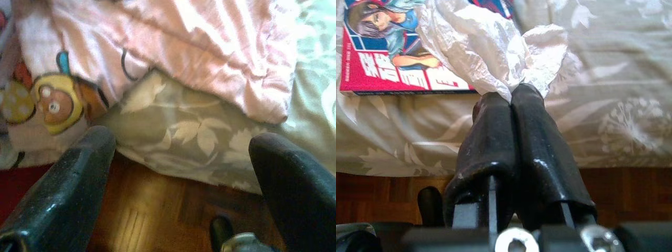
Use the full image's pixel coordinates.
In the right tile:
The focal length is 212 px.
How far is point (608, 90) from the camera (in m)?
0.234
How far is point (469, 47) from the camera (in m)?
0.090
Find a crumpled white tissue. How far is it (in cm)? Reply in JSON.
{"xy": [488, 47], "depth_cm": 9.0}
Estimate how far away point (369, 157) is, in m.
0.283
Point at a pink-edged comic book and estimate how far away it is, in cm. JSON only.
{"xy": [383, 68], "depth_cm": 23.4}
